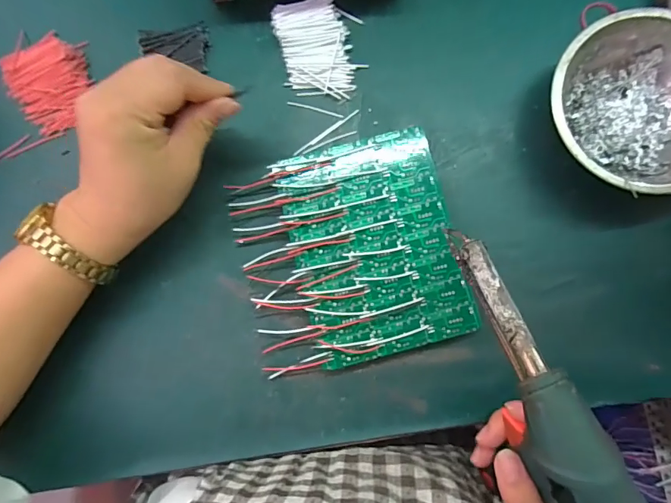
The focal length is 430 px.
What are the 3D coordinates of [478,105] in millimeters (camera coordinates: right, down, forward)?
(112, -114, 329)

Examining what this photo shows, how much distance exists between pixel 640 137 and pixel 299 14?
0.273 metres

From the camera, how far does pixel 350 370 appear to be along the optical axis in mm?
304

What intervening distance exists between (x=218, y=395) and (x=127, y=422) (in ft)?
0.223

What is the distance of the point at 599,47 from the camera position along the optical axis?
0.305 meters

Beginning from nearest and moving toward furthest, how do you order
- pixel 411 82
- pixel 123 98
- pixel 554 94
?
pixel 123 98 → pixel 554 94 → pixel 411 82

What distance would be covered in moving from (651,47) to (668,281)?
17.3 cm

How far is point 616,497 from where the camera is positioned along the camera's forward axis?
0.197 meters

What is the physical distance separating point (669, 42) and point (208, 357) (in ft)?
1.325

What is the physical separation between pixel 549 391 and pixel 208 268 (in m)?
0.234

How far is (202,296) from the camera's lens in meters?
0.314

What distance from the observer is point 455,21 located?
0.334m

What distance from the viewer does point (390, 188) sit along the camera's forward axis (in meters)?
0.307

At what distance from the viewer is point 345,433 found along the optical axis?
300 millimetres

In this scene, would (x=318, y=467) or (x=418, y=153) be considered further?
(x=418, y=153)

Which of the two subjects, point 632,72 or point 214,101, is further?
point 632,72

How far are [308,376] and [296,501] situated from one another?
0.091m

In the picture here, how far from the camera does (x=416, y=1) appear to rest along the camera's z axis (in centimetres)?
33.5

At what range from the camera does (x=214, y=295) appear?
12.35 inches

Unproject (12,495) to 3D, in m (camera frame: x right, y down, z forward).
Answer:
(-0.200, 0.151, 0.270)

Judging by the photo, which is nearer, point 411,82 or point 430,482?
point 430,482

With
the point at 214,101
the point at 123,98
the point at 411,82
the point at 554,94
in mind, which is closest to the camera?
the point at 123,98

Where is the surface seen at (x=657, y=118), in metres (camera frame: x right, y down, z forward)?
(0.237, -0.098, 0.308)
